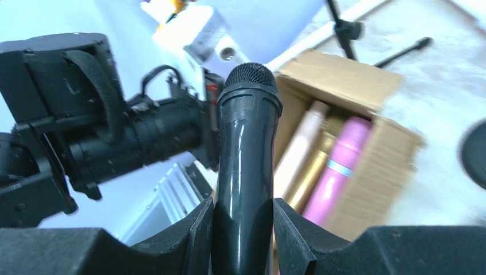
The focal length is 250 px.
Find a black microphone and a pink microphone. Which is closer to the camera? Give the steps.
Black microphone: pixel (249, 100), depth ≈ 14.1 cm
Pink microphone: pixel (356, 129), depth ≈ 28.7 cm
Comparison: 14.1 < 28.7
Closer to the camera: black microphone
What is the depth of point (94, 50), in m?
0.17
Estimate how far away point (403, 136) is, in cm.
24.0
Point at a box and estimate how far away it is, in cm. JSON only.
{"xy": [328, 78], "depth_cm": 27.0}
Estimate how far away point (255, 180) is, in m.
0.12
